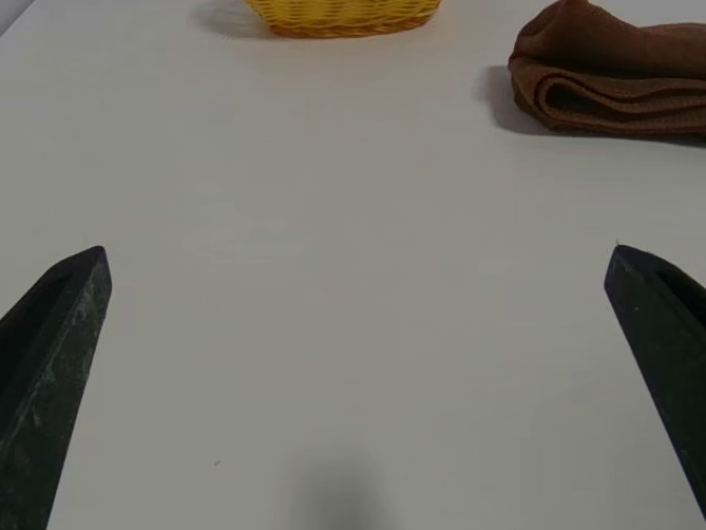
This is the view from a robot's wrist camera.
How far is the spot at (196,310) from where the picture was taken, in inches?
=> approximately 10.9 inches
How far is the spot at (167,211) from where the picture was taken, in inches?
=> approximately 13.0 inches
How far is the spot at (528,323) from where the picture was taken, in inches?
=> approximately 10.8 inches
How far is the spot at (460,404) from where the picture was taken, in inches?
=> approximately 9.5 inches
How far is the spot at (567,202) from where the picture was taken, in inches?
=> approximately 13.3 inches
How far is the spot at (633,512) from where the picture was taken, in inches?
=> approximately 8.3 inches
